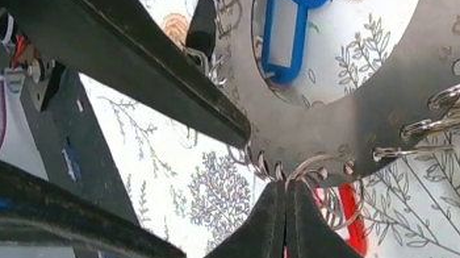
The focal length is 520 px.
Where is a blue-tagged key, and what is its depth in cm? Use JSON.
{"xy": [284, 33], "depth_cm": 21.1}
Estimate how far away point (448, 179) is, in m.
0.172
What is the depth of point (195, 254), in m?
0.294
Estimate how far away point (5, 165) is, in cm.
10.6
